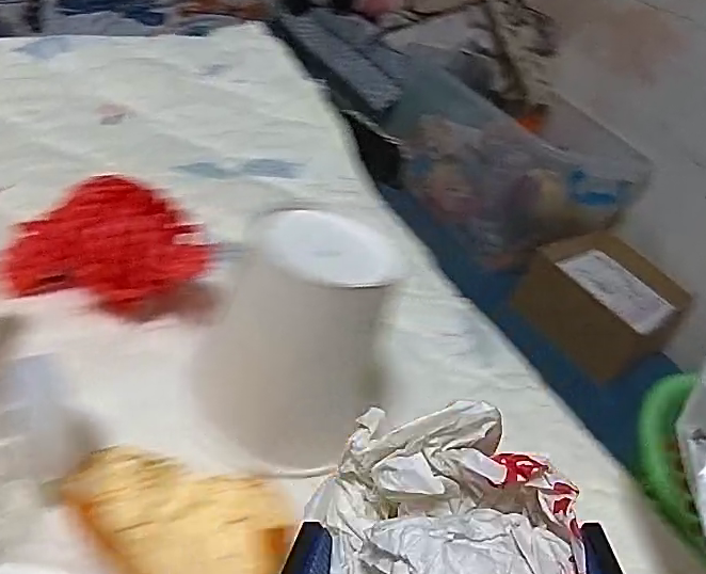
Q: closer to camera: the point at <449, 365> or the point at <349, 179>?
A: point at <449, 365>
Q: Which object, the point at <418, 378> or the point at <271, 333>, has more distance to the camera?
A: point at <418, 378>
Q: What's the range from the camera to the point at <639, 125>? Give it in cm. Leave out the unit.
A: 110.9
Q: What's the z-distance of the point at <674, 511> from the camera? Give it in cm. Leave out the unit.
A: 33.4
